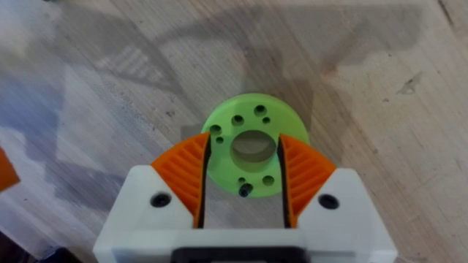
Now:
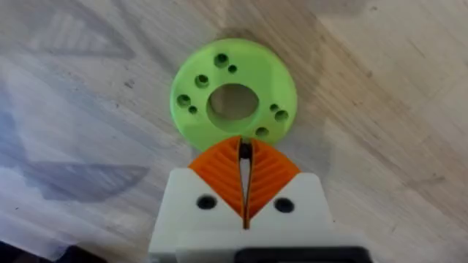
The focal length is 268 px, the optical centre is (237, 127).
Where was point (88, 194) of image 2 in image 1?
[98, 202]
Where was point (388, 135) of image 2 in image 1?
[382, 208]
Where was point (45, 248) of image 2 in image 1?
[36, 244]
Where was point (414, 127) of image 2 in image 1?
[406, 206]
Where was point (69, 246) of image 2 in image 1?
[59, 248]
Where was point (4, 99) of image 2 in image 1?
[57, 101]
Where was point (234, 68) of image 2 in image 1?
[265, 122]
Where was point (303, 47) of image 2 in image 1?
[324, 117]
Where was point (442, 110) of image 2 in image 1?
[432, 196]
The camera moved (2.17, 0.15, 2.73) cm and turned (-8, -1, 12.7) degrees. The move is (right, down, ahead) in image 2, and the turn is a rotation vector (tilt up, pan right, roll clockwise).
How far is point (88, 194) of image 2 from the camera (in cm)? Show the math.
In image 1: (98, 202)
Lens distortion: small
Without the rotation = (98, 202) rotated by (8, 1, -12.7) degrees = (124, 189)
Shift in x = 124 − 88 = 36 px
Pixels from centre = 124 − 237 = -113 px
Depth = (focal length × move right − pixels from centre × move ahead) / shift = (268 × 2.17 − (-113) × 2.73) / 36 = (581.56 − (-308.49)) / 36 = 890.05 / 36 = 24.7 cm
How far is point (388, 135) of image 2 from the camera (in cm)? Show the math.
In image 1: (382, 208)
Lens distortion: small
Without the rotation = (382, 208) rotated by (8, 1, -12.7) degrees = (395, 136)
Shift in x = 395 − 388 = 7 px, too small to triangulate
Depth ≈ 22.1 cm
